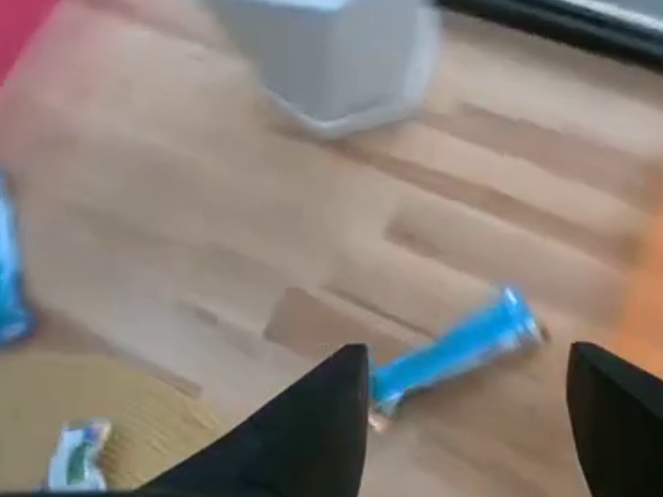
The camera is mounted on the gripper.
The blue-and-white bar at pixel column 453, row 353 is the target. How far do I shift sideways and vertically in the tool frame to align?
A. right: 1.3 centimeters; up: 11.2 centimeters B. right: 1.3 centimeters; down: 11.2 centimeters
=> B
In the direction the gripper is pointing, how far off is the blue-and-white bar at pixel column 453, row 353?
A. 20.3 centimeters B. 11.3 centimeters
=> A
